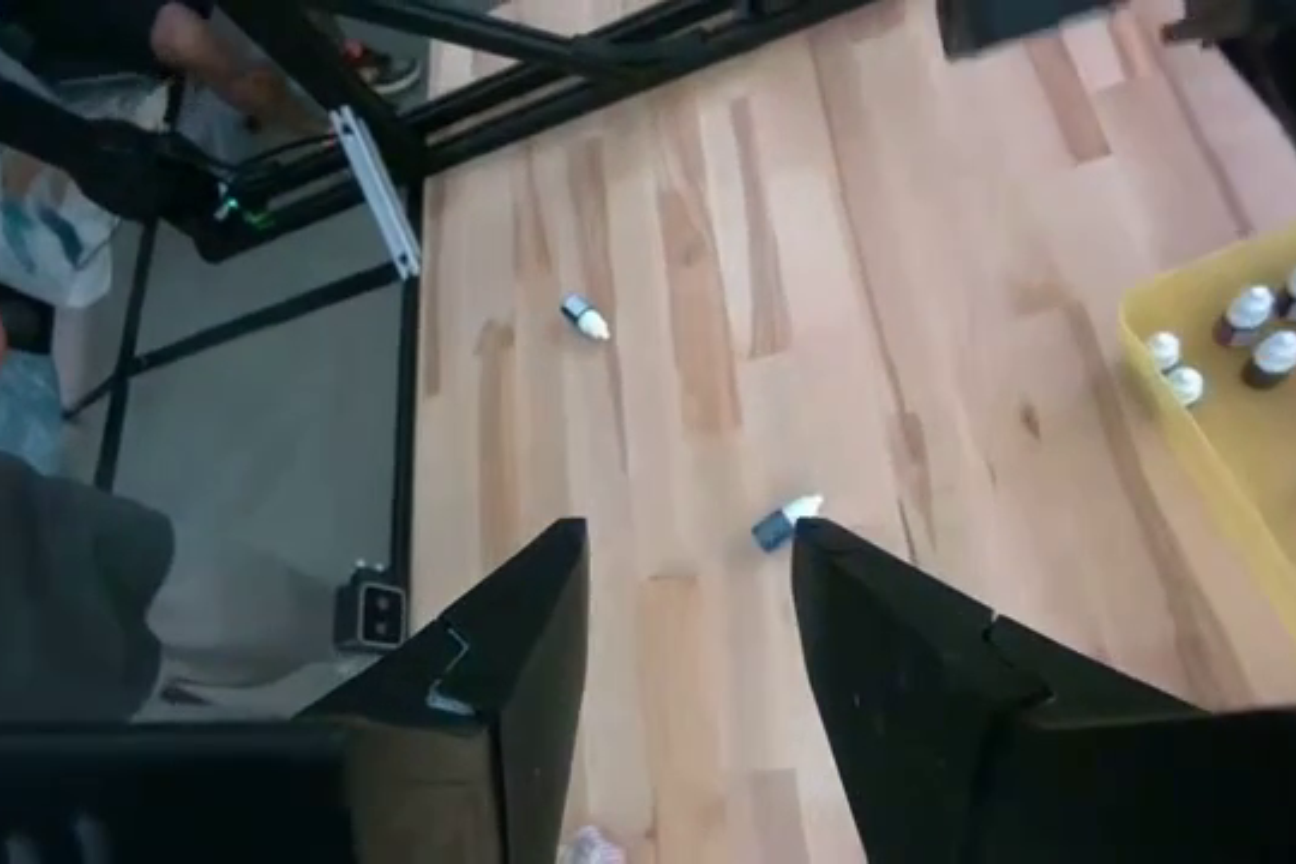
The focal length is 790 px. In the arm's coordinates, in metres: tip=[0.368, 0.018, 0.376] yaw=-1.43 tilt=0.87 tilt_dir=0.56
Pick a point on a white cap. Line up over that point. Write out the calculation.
White cap: at (1278, 351)
Going straight down, the gripper lands at: (957, 716)
Gap right in the picture ≈ 0.181 m
Gap up in the picture ≈ 0.166 m
Picture right, in the arm's axes = (cos(yaw), sin(yaw)) = (cos(-1.43), sin(-1.43)) = (0.140, -0.990)
Picture up, in the arm's axes = (-sin(yaw), cos(yaw)) = (0.990, 0.140)
Move = gap right · picture right + gap up · picture up = 0.181 · (0.140, -0.990) + 0.166 · (0.990, 0.140) = (0.190, -0.156) m
Goal = tip + move = (0.368, 0.018) + (0.190, -0.156) = (0.558, -0.138) m
Distance to move = √(0.190² + (-0.156)²) = 0.246 m
Lined up already (within 0.02 m)? 0.246 ≥ 0.02, so no
